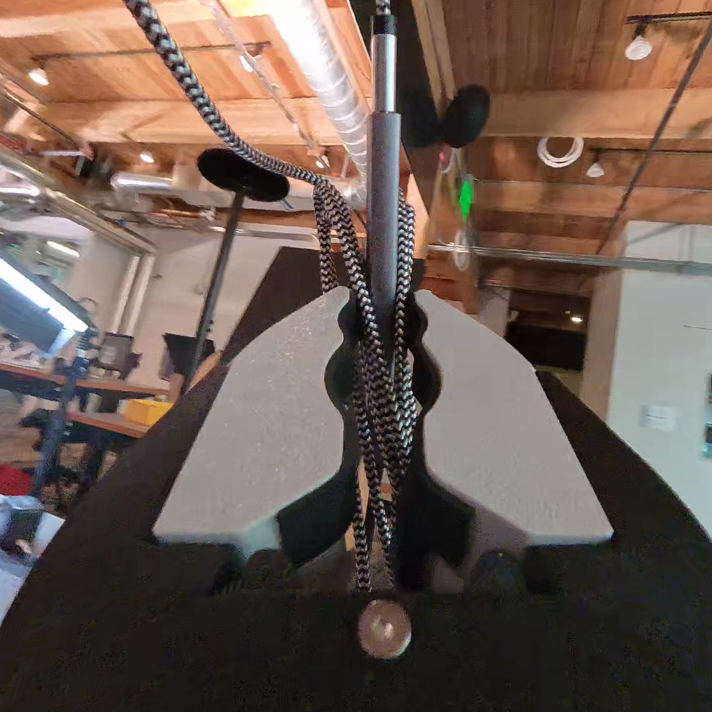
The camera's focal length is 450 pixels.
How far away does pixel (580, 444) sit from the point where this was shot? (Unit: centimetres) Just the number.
7.7
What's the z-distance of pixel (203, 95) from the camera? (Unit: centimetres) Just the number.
11.5
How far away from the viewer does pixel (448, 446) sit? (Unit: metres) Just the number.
0.078
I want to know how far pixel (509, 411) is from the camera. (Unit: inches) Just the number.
3.3
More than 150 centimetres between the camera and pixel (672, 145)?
yes
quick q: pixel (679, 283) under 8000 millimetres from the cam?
yes
